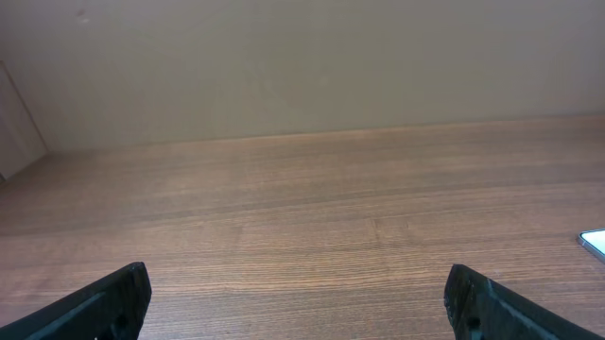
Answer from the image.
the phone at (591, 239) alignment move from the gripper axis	right by 0.294 meters and down by 0.127 meters
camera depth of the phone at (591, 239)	0.310 meters
